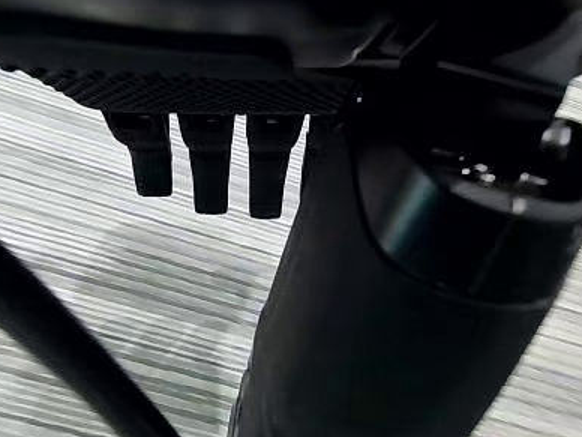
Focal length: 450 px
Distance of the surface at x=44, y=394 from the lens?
18.9 cm
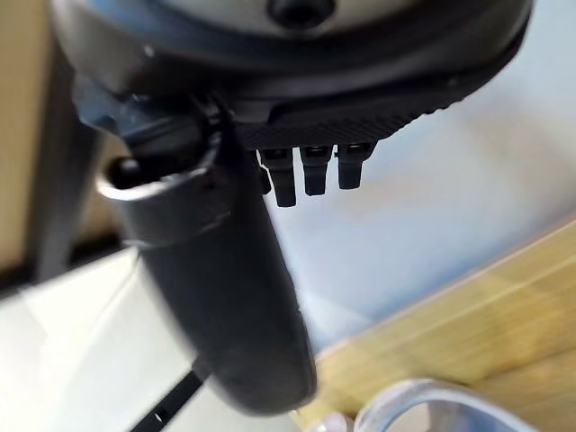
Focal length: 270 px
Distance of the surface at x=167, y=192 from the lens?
5.3 cm
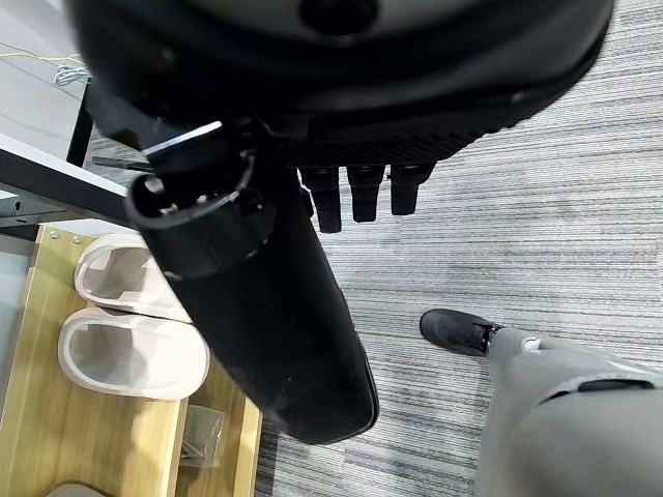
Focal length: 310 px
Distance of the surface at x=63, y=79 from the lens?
108.8 cm
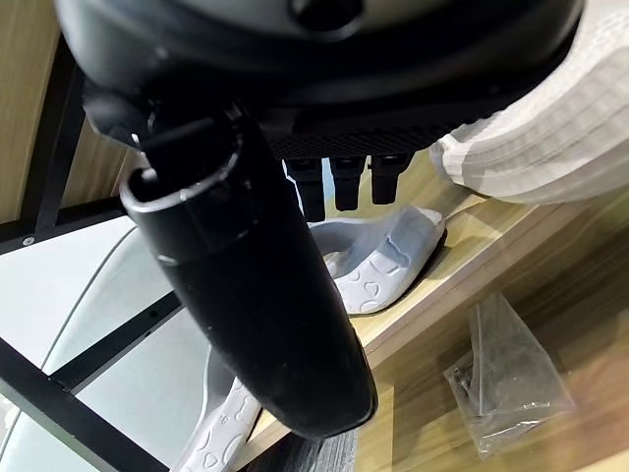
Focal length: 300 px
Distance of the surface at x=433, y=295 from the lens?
16.0 cm
